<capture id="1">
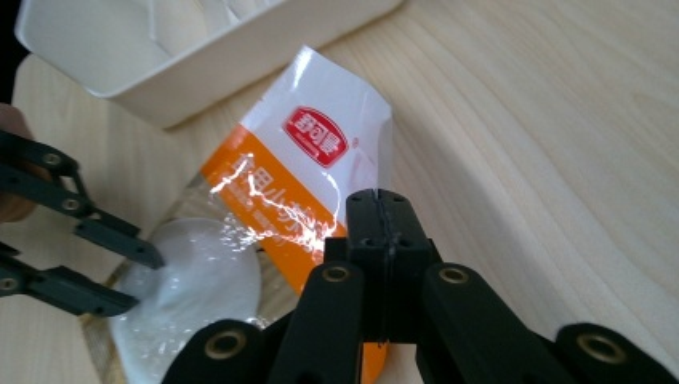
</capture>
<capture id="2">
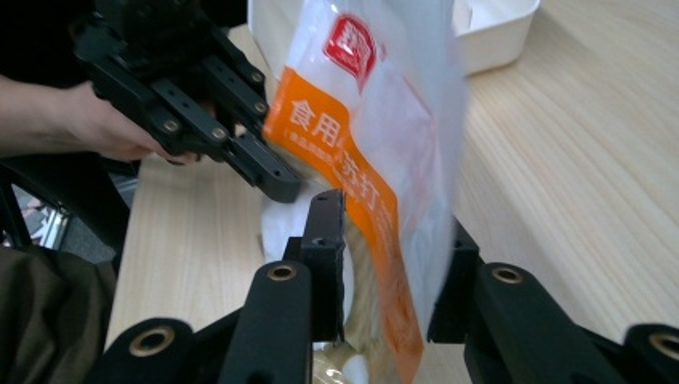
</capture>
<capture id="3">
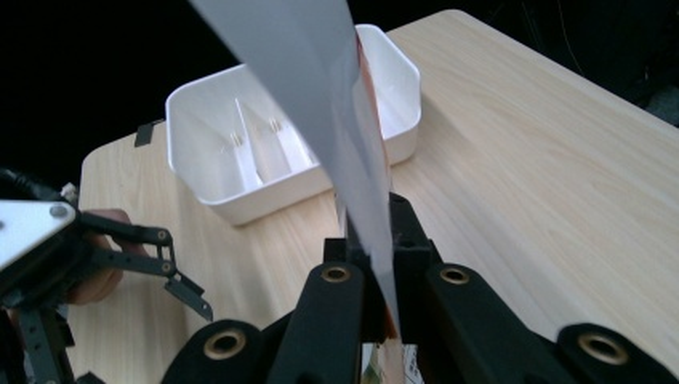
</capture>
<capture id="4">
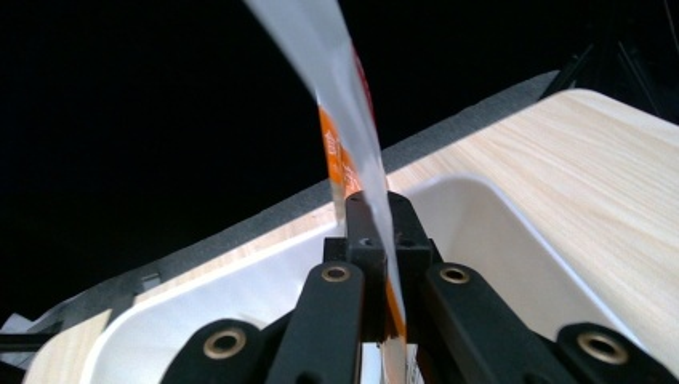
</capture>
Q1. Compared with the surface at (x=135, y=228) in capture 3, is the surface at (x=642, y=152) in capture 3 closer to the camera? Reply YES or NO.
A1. NO

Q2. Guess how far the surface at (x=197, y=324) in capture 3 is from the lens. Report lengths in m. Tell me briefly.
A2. That's 0.30 m.

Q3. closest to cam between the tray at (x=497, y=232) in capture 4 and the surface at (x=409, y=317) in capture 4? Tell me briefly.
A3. The surface at (x=409, y=317) in capture 4 is nearer the lens.

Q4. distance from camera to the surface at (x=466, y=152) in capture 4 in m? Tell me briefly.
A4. Estimated at 0.34 m.

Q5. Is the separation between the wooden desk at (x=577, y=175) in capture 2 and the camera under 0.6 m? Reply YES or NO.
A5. YES

